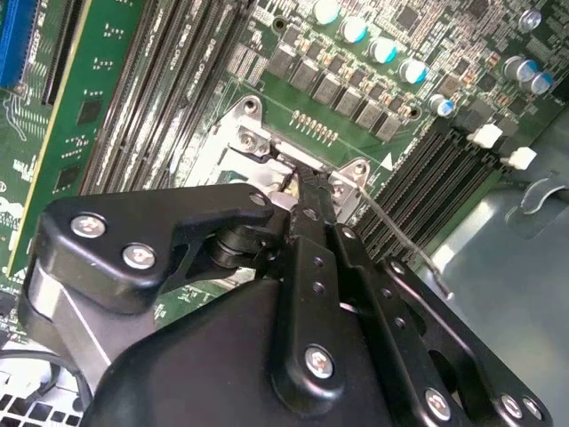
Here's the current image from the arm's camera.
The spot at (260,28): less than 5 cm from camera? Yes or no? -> no
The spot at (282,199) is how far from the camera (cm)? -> 13.7 cm
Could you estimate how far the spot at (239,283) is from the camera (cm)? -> 18.3 cm
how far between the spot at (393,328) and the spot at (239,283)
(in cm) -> 11.3 cm
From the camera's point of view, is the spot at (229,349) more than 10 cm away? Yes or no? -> no
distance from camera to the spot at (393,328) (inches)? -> 3.2 in
